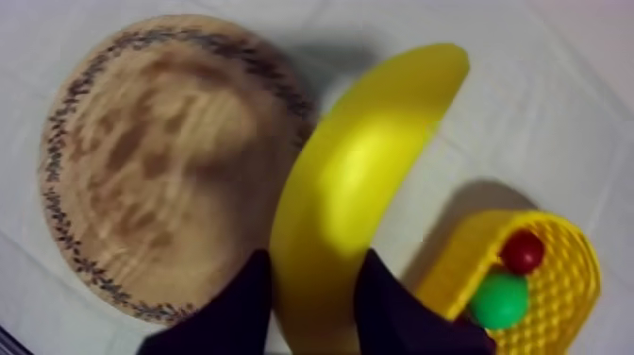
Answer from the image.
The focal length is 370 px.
Prompt: how far away is the surface at (468,186) from the camera in this shot
Response: About 35.8 cm.

Prompt: How far is it from the surface at (454,101) over to the surface at (457,151)?
Response: About 5.1 cm.

Prompt: Are the camera and the surface at (441,148) separated by more than 17 cm?
Response: Yep.

Prompt: Looking at this photo, what's the depth of the surface at (454,101)?
Response: About 35.0 cm.

Prompt: Between the surface at (441,148) and the surface at (368,41), how far is it?
Response: About 12.7 cm.

Prompt: Could you estimate how far the surface at (368,41) is from the camera?
Response: About 33.5 cm.

